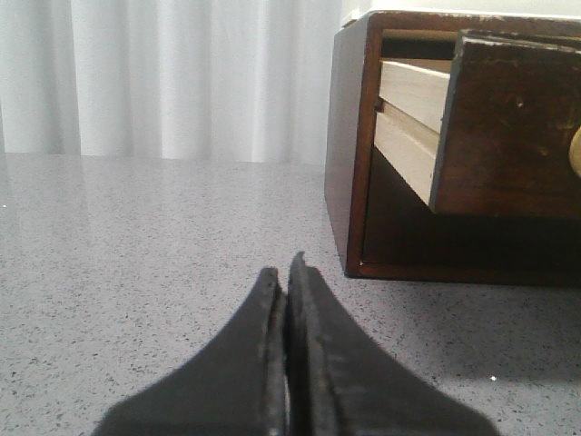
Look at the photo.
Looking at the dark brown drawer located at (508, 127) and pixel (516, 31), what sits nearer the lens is the dark brown drawer located at (508, 127).
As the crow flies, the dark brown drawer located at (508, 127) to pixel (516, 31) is one hundred sixty-six millimetres.
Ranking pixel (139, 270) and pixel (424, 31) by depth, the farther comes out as pixel (139, 270).
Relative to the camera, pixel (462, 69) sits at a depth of one hundred eighty-two millimetres.
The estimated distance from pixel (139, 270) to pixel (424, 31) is two hundred ninety-one millimetres.
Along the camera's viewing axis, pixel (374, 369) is sixty-six millimetres out.
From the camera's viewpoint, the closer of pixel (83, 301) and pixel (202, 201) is pixel (83, 301).
